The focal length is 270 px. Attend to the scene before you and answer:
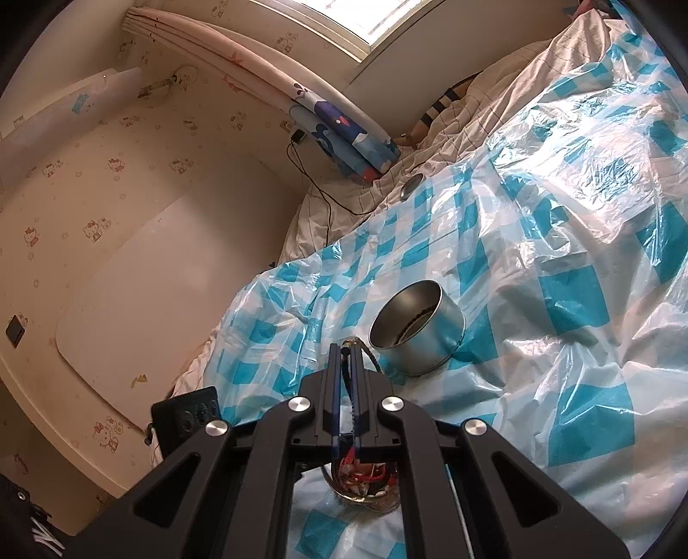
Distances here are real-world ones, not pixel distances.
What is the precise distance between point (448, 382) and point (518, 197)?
25.3cm

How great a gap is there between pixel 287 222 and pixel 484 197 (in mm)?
1067

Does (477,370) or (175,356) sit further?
(175,356)

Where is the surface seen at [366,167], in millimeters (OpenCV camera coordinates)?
(79, -457, 923)

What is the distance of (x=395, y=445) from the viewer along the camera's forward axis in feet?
0.215

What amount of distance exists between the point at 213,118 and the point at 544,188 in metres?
1.595

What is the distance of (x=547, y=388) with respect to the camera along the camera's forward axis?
130 millimetres

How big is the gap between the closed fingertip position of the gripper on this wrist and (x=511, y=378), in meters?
0.141

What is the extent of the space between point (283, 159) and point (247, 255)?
0.579 metres

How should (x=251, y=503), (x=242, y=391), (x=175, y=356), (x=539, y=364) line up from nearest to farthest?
(x=251, y=503), (x=539, y=364), (x=242, y=391), (x=175, y=356)

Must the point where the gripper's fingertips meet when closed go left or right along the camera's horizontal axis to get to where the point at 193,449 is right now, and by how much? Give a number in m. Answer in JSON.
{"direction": "left", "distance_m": 0.043}

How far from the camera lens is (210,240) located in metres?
0.989

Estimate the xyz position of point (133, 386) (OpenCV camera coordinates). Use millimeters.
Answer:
(-680, 316, 606)

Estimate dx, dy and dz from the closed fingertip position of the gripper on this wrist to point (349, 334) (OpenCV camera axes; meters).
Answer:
(0.006, 0.033, 0.271)

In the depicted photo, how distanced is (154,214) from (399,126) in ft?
3.523

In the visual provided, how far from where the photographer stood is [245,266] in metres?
1.054

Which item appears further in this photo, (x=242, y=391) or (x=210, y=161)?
(x=210, y=161)

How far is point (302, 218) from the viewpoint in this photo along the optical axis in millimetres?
971

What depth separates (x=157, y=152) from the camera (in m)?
0.924

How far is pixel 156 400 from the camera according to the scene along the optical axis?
0.639 m

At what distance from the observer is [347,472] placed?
212 millimetres

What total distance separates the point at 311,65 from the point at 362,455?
4.339ft

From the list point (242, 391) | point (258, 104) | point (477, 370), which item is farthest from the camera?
point (258, 104)

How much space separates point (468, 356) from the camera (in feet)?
0.717

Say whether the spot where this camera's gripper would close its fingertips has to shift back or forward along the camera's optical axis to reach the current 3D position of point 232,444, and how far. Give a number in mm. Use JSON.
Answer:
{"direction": "back", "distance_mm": 66}

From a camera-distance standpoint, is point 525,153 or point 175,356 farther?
point 175,356

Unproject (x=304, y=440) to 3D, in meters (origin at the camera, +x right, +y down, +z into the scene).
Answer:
(-0.012, 0.044, 0.067)
